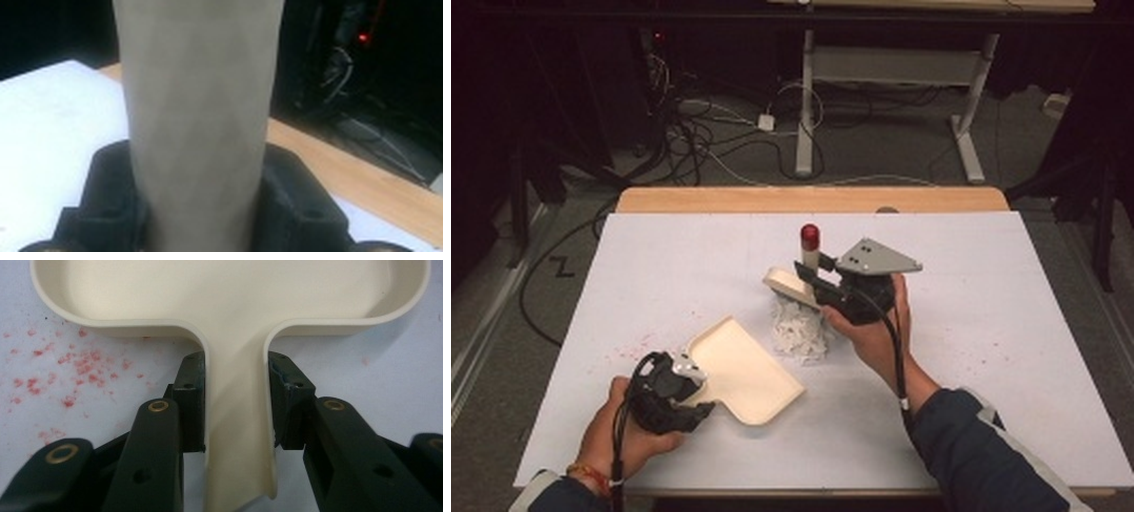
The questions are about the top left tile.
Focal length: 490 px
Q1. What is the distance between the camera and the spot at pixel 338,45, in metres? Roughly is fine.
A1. 1.80

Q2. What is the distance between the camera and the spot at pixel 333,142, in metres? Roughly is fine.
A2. 1.78

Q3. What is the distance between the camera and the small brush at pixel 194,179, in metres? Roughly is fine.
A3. 0.08

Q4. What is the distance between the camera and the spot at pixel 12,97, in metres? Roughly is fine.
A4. 0.44

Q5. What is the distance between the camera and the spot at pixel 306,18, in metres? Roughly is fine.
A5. 1.46

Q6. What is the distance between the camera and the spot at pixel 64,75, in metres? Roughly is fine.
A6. 0.50

